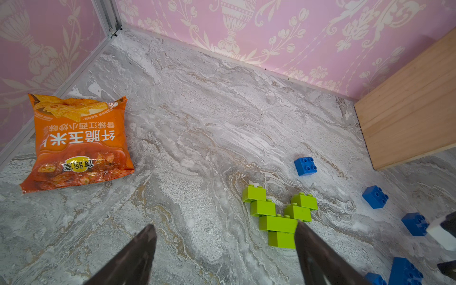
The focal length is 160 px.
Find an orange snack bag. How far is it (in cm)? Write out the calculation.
Position in the image: (83, 154)
Edge pixels: (77, 185), (79, 98)
Size in the image = √((79 − 77)² + (185 − 98)²) = 87 px
Actual size ≈ 12.7 cm
Distance from the camera = focal length × actual size / size in the image = 160 × 12.7 / 87 = 23.4 cm
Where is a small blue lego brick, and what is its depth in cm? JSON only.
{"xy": [374, 196], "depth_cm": 33.1}
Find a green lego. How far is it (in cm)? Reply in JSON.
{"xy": [300, 213], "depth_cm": 26.6}
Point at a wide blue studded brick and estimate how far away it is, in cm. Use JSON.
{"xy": [414, 220], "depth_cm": 32.6}
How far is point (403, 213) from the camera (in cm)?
35.2
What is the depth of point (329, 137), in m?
0.406
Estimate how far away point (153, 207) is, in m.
0.249
